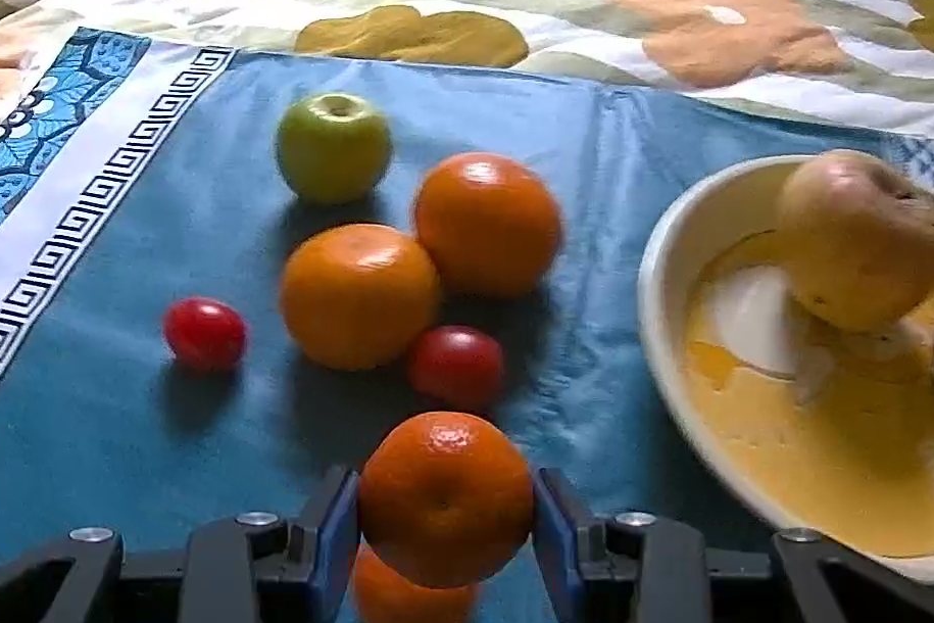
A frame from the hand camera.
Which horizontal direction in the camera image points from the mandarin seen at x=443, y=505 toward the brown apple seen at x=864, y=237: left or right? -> right
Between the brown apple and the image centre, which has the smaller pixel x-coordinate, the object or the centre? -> the centre
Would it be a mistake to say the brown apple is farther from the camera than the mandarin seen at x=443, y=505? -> no
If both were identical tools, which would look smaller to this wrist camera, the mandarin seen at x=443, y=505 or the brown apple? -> the brown apple
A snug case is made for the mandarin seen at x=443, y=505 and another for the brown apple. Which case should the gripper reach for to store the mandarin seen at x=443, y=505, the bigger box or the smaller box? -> the smaller box
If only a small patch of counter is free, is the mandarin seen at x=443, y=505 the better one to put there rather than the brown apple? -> yes
